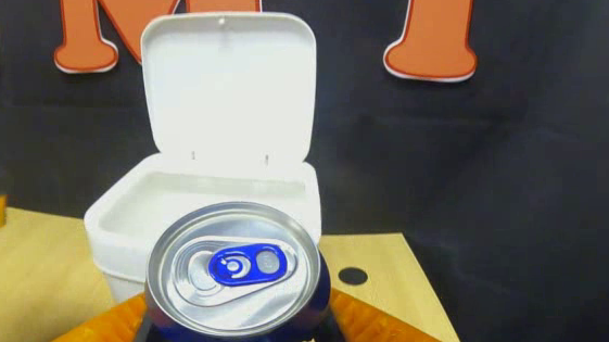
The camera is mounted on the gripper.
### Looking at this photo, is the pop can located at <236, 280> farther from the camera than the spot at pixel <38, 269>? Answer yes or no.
no

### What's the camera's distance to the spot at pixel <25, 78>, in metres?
approximately 0.420 metres

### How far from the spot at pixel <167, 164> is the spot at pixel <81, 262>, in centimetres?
approximately 36.0 centimetres

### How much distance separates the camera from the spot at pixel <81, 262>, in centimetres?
approximately 53.5 centimetres

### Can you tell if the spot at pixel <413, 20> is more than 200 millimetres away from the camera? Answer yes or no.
yes

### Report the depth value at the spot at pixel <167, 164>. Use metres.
approximately 0.382 metres

